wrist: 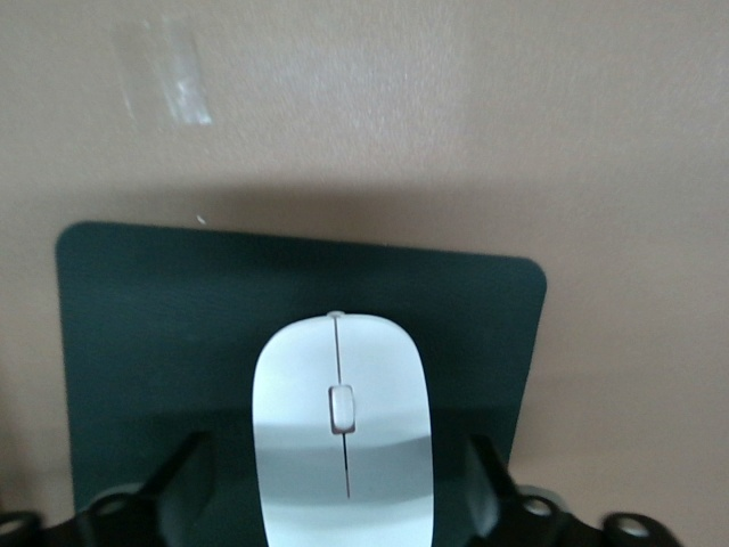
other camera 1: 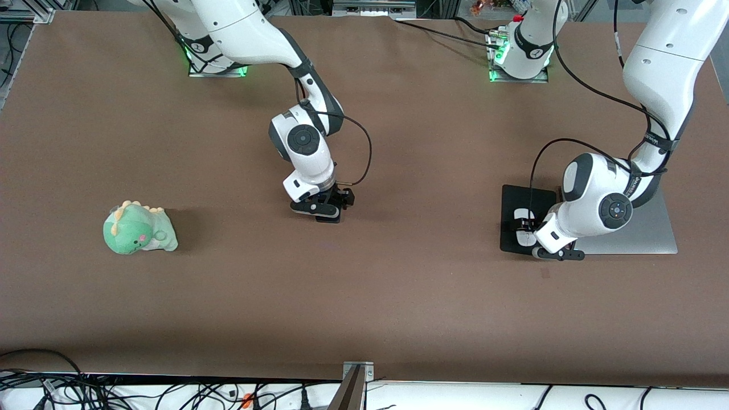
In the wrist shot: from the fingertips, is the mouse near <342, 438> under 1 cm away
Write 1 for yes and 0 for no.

0

